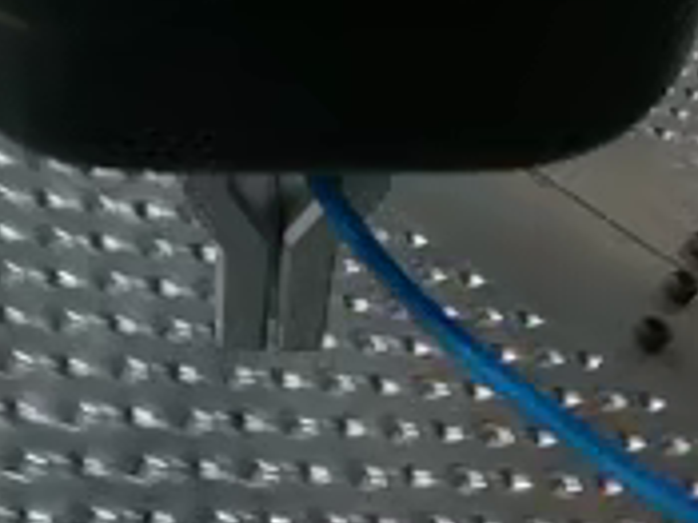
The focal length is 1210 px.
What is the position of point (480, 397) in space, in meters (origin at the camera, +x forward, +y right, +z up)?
(0.333, 0.035, -0.036)

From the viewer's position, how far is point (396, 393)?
321 millimetres

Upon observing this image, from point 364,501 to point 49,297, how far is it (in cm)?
9.2

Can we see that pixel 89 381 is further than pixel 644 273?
No

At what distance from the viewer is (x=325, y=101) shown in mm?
86

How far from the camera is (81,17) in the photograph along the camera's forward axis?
7.9 centimetres

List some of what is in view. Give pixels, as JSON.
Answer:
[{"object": "blue cable", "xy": [600, 453]}]

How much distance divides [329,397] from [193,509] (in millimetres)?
54

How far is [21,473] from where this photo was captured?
261mm

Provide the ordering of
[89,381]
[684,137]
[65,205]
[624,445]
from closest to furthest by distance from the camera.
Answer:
[89,381], [65,205], [624,445], [684,137]

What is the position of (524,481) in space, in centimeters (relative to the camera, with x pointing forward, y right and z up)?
(31.9, 4.4, -5.6)

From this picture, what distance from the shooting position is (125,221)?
32.5 centimetres

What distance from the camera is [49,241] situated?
1.025ft

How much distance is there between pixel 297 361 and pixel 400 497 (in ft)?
0.14

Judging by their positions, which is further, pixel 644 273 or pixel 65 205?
pixel 644 273

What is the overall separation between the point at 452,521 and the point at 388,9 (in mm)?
234

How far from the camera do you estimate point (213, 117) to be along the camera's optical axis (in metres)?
0.09

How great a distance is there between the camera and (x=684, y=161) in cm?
46.2
